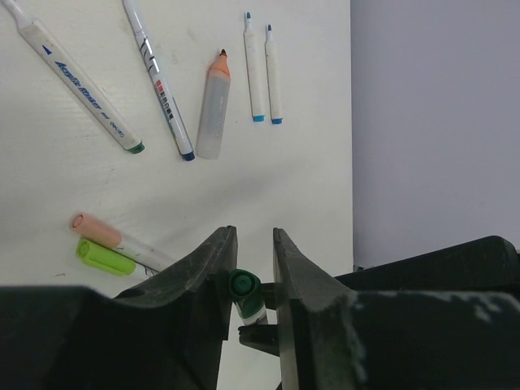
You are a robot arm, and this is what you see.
Q: Reading across the image the way English is read, which one comes earlier, the green-ended pen at (81, 76) or the salmon highlighter at (213, 106)?
A: the green-ended pen
Q: Would the blue-ended pen at (158, 81) have to move rightward in the picture to reach its centre?
A: yes
Q: Which way does the green-ended pen at (81, 76) slide in the picture if it's pulled away from the salmon highlighter at (213, 106), right or left?
A: left
Q: Someone facing the camera is told to glance toward the blue-ended pen at (158, 81). With 12 o'clock straight ahead, should they glance nearer 3 o'clock or 9 o'clock?
A: 3 o'clock
